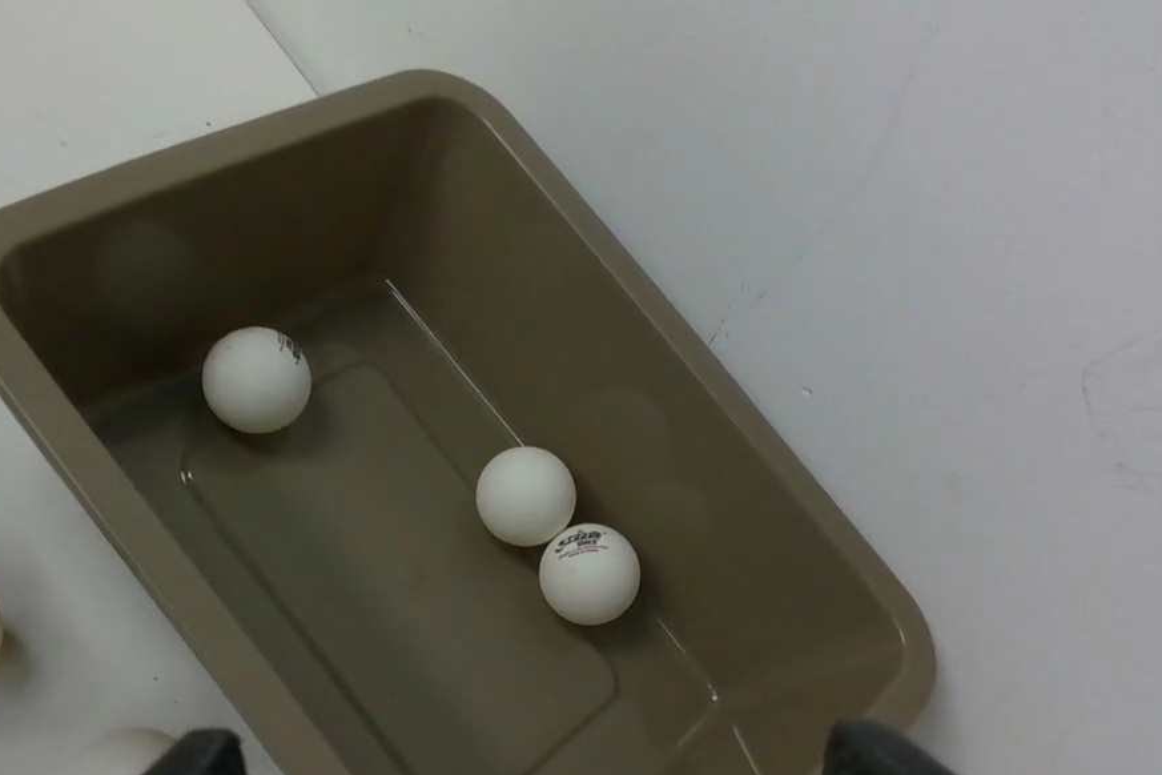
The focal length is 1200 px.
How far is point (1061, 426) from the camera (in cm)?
38.5
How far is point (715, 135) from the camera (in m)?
0.427
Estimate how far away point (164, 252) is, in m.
0.418
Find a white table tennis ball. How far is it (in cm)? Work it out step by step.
Location: (256, 377)
Edges: (233, 333), (280, 428)
Apparent span = sqrt((280 - 233)^2 + (428 - 333)^2) = 106 px
Physical span ≈ 3.8 cm
Distance from the camera = focal length * physical span / apparent span = 1200 * 3.8 / 106 = 43.0 cm
